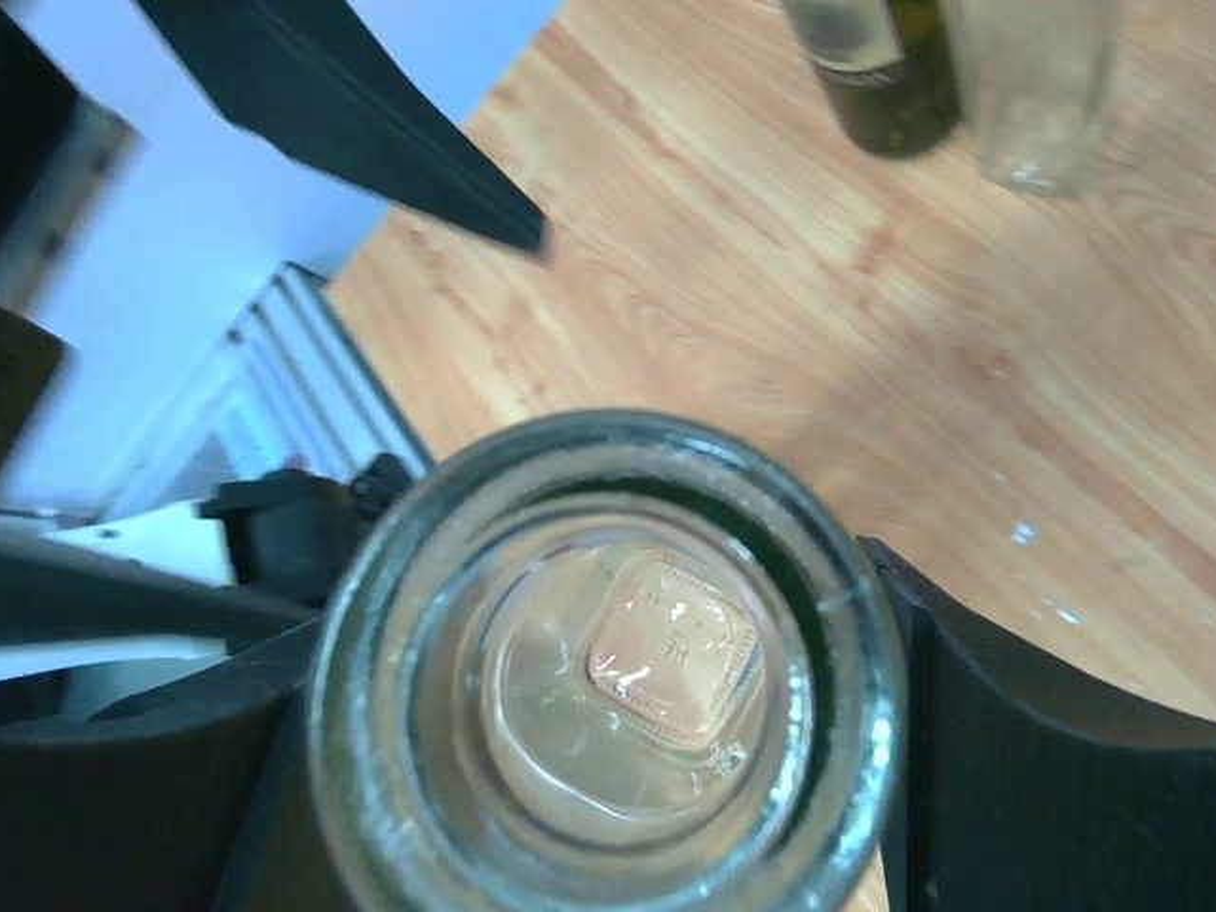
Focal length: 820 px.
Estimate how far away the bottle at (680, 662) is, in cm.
9.3
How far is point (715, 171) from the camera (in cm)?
49.6
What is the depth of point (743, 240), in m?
0.477
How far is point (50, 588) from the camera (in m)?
0.119
